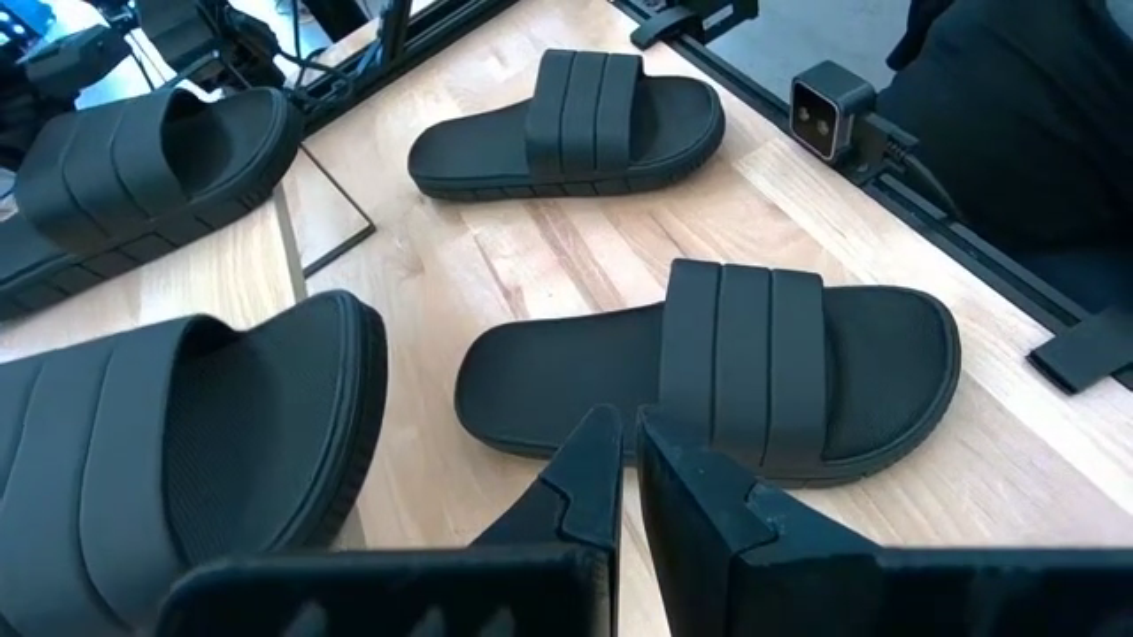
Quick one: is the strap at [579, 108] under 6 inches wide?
yes
